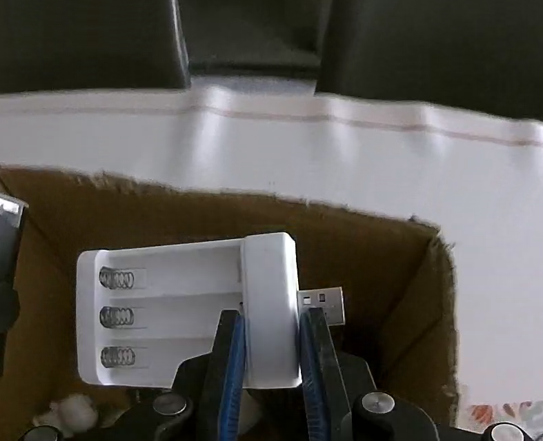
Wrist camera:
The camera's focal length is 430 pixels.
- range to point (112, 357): 5 inches
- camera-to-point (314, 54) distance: 62 inches
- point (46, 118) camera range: 17 inches
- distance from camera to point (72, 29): 18 inches
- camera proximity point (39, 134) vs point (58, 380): point (58, 380)
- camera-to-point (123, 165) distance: 16 inches
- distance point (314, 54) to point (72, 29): 50 inches
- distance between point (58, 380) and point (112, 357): 8 inches
